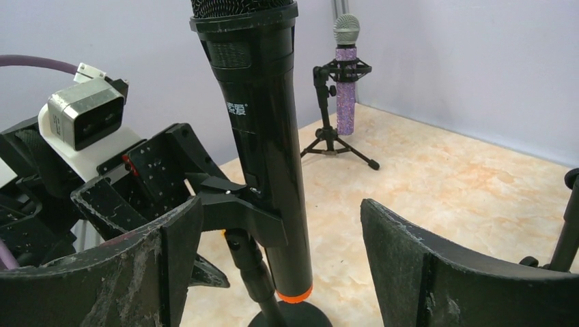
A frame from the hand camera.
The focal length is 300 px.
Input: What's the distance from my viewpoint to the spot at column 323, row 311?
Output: 354 millimetres
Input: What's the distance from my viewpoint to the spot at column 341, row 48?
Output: 570 millimetres
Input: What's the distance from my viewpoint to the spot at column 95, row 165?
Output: 209 millimetres
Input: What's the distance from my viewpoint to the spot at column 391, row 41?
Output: 708 millimetres
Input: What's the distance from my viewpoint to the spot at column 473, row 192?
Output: 468 millimetres
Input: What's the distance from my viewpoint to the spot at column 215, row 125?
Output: 736 millimetres
